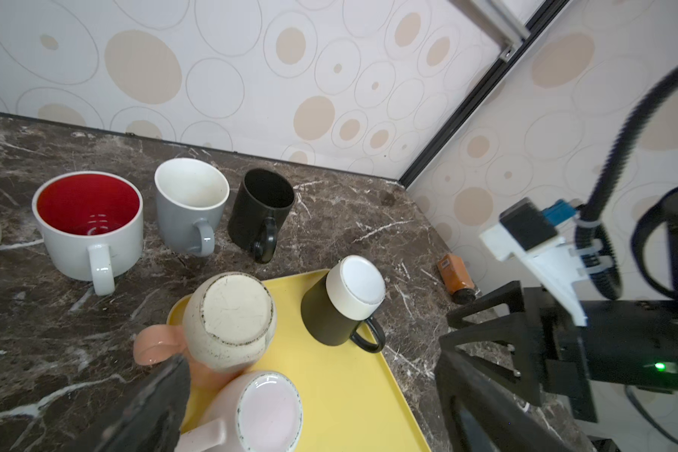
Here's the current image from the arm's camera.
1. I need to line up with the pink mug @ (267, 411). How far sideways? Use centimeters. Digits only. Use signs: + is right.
-3.2
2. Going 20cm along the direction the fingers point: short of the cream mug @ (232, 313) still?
no
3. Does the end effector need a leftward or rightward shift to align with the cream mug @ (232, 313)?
left
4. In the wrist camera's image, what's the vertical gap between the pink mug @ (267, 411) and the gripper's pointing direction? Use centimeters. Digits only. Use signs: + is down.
11.2
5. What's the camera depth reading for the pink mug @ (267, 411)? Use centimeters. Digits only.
18.8
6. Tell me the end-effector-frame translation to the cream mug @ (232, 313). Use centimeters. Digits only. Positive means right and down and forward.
[-7.2, 8.4, 11.5]
